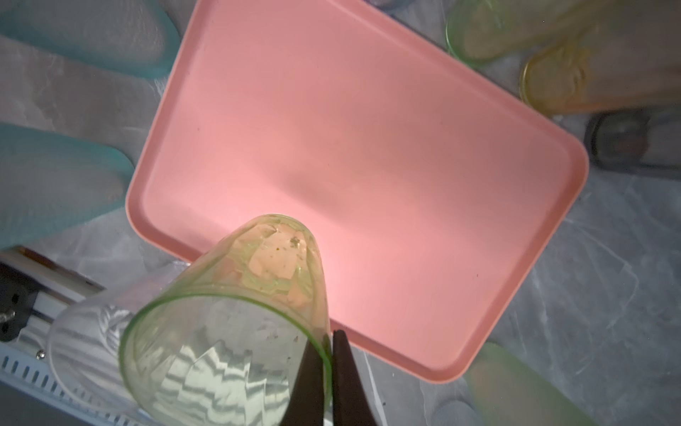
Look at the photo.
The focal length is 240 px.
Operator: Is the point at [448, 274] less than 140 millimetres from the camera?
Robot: No.
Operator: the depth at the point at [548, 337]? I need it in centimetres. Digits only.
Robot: 26.8
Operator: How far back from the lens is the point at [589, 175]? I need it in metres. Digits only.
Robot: 0.241
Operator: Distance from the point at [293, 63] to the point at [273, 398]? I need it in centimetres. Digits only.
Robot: 23.2
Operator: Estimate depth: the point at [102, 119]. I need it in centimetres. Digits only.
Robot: 22.7
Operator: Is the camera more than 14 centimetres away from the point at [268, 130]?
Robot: Yes.
